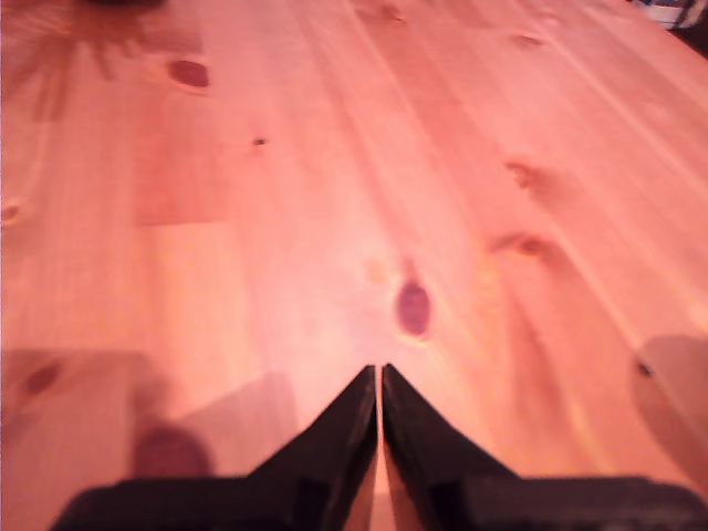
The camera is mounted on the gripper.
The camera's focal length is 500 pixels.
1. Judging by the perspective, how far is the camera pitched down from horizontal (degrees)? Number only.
47
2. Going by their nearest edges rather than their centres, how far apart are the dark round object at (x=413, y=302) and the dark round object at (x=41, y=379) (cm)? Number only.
14.7
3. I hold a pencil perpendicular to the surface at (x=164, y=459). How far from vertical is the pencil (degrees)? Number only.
0
